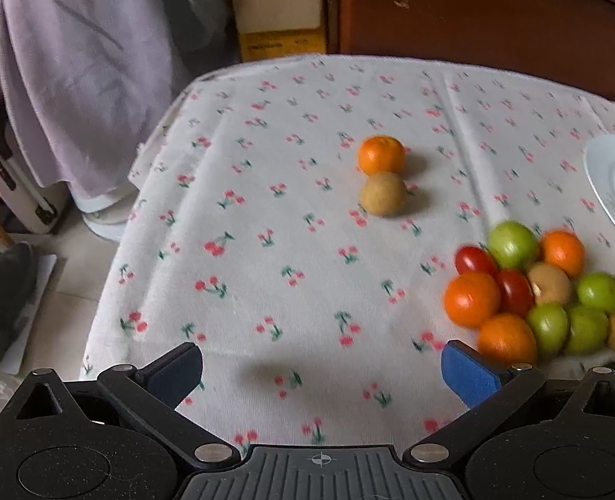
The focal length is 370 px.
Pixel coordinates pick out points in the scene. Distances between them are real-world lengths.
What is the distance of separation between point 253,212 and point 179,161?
0.281ft

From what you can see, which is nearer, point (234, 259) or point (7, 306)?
point (234, 259)

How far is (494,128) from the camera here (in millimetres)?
283

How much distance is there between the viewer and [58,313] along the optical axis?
0.566 meters

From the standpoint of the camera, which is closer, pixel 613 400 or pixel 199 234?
pixel 613 400

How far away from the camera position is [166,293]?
0.639 feet

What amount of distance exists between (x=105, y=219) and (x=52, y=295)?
0.188 m

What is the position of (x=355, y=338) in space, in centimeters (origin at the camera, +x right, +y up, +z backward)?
(2.4, -4.4, -17.7)

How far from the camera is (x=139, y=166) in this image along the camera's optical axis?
15.66 inches

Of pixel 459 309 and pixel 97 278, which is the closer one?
pixel 459 309

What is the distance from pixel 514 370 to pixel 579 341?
0.096 meters

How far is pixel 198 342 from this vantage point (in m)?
0.177

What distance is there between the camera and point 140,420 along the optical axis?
70 millimetres

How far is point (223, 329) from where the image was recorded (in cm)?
18.2

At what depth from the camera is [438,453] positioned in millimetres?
59

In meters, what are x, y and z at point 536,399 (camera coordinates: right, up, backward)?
(0.058, -0.038, -0.076)

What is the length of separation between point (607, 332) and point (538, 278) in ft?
0.175
